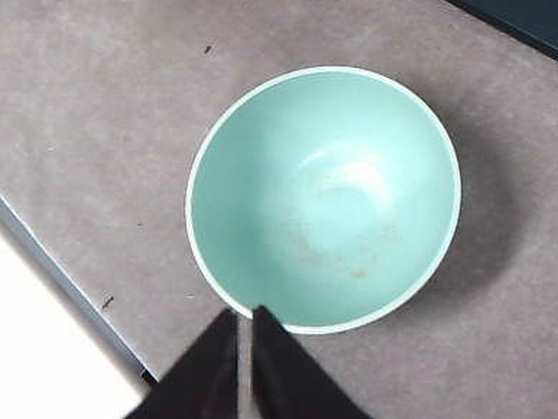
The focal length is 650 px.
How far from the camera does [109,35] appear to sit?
1.340ft

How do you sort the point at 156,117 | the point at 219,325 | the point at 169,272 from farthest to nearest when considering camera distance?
the point at 156,117
the point at 169,272
the point at 219,325

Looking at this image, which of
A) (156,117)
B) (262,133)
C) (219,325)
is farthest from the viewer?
(156,117)

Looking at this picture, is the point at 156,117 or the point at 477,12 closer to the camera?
the point at 477,12

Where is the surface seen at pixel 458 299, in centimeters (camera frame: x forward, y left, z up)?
(30.7, -8.2, -4.1)

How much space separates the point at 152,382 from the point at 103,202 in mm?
105

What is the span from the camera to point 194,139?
0.370 meters

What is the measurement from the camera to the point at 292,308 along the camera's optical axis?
305 mm

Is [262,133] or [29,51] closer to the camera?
[262,133]

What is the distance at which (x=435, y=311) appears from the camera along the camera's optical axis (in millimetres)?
309

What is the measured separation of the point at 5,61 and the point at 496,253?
0.331 metres

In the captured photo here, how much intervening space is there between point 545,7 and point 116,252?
258 mm

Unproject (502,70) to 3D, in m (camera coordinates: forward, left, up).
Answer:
(0.331, -0.111, 0.070)

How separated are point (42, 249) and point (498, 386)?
0.254 metres

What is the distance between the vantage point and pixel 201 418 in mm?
84

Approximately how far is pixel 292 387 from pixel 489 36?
0.291 m

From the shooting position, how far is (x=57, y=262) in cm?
37.2

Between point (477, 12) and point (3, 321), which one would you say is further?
point (3, 321)

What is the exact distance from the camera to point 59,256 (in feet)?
1.221

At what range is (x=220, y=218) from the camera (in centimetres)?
31.5

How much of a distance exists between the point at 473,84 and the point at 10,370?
11.44 inches

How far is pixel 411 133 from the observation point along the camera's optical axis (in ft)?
0.960

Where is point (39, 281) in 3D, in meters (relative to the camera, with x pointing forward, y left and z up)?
(0.373, 0.138, -0.041)
